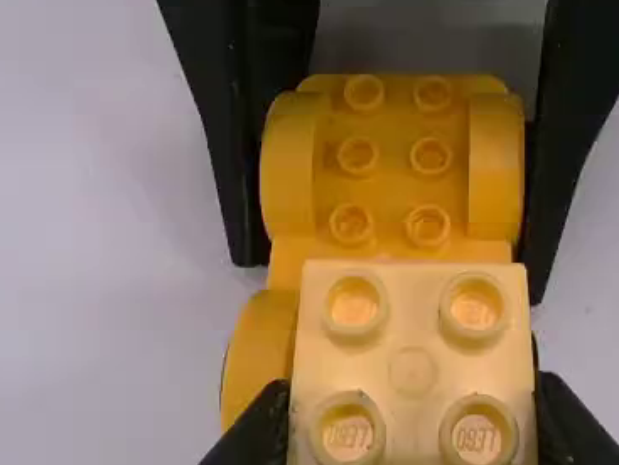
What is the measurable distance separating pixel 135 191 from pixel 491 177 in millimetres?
95

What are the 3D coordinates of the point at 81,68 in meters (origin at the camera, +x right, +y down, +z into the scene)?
(-0.065, -0.048, 0.198)

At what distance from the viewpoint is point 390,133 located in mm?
147

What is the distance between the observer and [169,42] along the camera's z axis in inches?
7.74

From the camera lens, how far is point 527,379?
0.277 feet

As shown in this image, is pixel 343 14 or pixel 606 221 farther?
pixel 343 14

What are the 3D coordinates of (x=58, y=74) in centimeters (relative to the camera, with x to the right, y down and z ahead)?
(-7.2, -4.6, 19.9)

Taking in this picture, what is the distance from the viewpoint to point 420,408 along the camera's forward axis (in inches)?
3.35

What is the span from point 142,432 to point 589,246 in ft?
0.365

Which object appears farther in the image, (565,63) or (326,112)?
(326,112)

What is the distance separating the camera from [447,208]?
13.9 cm

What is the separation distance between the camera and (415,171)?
5.61 inches

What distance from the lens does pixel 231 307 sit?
0.164 m

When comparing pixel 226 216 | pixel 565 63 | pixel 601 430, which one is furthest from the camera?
pixel 226 216

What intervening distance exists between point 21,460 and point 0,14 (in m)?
0.132

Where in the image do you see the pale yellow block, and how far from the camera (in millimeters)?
(414,336), 89 millimeters

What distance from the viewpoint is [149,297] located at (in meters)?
0.169

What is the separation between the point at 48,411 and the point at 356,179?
88 mm
